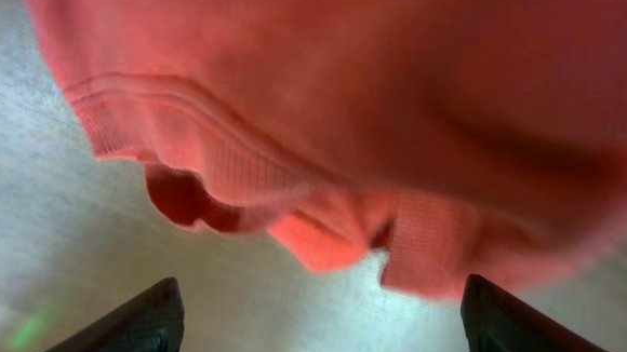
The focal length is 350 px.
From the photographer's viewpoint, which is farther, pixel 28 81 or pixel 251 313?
pixel 251 313

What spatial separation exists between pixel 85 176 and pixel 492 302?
0.628ft

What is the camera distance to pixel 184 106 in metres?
0.089

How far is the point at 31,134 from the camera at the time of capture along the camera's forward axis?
0.573ft

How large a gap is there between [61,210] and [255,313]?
0.125 m

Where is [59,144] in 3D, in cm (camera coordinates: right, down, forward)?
(-12.5, -1.6, 17.5)

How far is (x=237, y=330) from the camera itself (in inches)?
9.02

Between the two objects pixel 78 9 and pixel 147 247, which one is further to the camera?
pixel 147 247

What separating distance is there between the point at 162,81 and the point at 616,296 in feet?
0.780

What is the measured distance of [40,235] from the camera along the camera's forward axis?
0.681 ft

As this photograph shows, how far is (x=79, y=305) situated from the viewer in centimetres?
23.4

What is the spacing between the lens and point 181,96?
0.292ft

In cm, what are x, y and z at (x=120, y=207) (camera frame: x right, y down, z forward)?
(-10.3, 1.7, 19.1)

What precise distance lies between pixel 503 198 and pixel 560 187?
0.058 feet

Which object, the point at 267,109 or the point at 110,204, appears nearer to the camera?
the point at 267,109

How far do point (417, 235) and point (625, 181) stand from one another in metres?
0.063

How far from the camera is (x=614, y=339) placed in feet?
0.644

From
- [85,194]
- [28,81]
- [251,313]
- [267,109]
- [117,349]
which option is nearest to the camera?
[117,349]

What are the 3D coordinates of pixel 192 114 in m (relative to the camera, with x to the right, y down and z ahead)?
(-0.030, -0.015, 0.089)

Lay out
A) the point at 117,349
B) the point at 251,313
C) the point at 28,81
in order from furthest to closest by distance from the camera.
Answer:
the point at 251,313 > the point at 28,81 > the point at 117,349

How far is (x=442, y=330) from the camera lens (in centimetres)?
20.9

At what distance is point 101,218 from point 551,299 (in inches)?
9.92

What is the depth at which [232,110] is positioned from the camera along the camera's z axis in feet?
0.291
